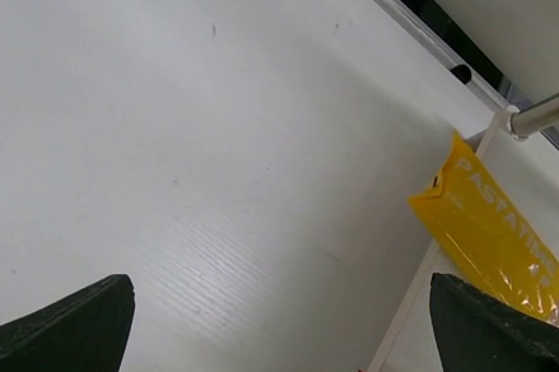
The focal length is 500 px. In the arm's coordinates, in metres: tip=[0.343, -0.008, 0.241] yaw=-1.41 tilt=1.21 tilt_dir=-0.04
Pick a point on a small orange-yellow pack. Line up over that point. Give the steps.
Small orange-yellow pack: at (465, 209)
Where the gripper would land: (134, 333)
Offset right in the image ≈ 0.231 m
Offset up in the image ≈ 0.097 m
Image right, in the arm's axes = (cos(yaw), sin(yaw)) = (cos(-1.41), sin(-1.41)) = (0.160, -0.987)
Image up, in the arm's axes = (-sin(yaw), cos(yaw)) = (0.987, 0.160)
Move = offset right · image right + offset up · image up = 0.231 · (0.160, -0.987) + 0.097 · (0.987, 0.160) = (0.133, -0.212) m
Target = tip + move = (0.343, -0.008) + (0.133, -0.212) = (0.476, -0.220) m
Length of the move = √(0.133² + (-0.212)²) = 0.250 m
Lined up before moving (within 0.02 m)? 0.250 ≥ 0.02, so no
